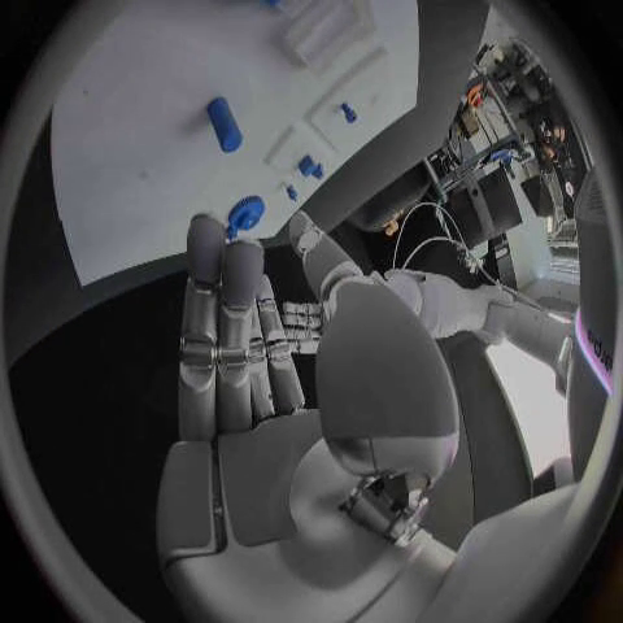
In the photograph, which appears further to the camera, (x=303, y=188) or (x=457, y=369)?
(x=457, y=369)

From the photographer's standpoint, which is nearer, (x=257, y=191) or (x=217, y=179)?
(x=217, y=179)

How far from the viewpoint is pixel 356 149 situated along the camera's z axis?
26.0cm

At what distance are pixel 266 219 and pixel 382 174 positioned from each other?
0.382 metres

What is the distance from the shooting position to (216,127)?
91mm

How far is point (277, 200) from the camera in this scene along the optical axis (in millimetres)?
293

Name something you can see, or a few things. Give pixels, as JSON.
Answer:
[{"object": "cylinder", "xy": [222, 123]}]

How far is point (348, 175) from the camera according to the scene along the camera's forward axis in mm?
361

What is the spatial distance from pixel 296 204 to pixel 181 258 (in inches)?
9.66

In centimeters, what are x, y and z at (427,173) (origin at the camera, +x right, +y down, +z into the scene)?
(79.3, -72.5, 85.0)

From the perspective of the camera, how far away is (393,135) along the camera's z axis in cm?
26.7

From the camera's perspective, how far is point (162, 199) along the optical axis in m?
0.133

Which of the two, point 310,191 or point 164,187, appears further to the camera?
point 310,191

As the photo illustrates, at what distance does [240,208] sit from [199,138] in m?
0.121

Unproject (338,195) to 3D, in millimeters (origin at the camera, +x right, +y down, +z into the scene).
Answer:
(87, -255, 437)

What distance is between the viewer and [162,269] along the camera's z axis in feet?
0.769

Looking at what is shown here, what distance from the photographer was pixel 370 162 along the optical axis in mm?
345

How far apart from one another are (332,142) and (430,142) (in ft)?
1.321
